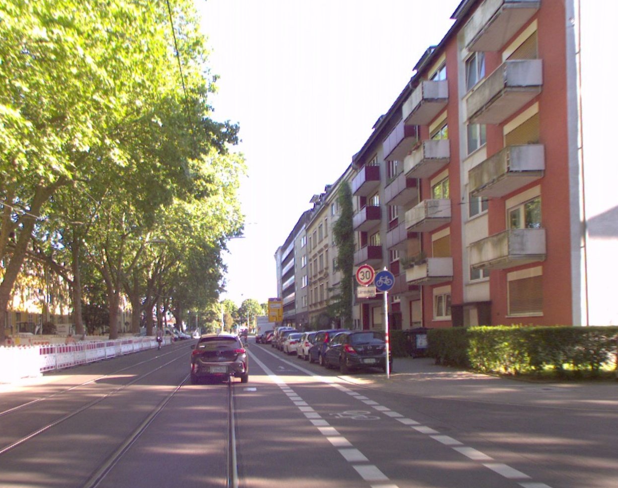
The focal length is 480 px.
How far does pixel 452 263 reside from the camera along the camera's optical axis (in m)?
24.0

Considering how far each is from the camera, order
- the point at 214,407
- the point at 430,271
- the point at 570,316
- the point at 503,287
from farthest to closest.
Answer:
the point at 430,271, the point at 503,287, the point at 570,316, the point at 214,407

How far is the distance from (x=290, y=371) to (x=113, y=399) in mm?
8200

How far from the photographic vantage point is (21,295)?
46.6 metres

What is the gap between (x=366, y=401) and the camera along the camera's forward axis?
32.3ft

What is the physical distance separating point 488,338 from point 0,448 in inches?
518

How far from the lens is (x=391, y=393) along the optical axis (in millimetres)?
11006

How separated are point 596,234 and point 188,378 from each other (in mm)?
13297

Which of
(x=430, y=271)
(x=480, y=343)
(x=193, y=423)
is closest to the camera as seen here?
(x=193, y=423)

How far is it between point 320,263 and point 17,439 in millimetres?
51386

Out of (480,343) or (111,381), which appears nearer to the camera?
(111,381)

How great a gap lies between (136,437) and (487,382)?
9.49 meters

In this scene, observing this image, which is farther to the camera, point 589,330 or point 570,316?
point 570,316

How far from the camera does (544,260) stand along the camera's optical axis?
17651 mm

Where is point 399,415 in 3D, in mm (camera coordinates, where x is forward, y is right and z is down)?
(8427, 1545, 2956)

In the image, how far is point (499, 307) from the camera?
66.1 feet

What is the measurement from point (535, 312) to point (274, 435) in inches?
555

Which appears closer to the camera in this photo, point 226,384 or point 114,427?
point 114,427

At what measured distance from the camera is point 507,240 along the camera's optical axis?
19.9 m

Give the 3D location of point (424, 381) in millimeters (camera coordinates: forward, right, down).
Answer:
(13265, 3037, 3681)

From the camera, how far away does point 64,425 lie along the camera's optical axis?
691cm

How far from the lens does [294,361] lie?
24.0m

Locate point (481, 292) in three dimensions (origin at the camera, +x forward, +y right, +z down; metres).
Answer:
(21.84, 7.06, 2.16)
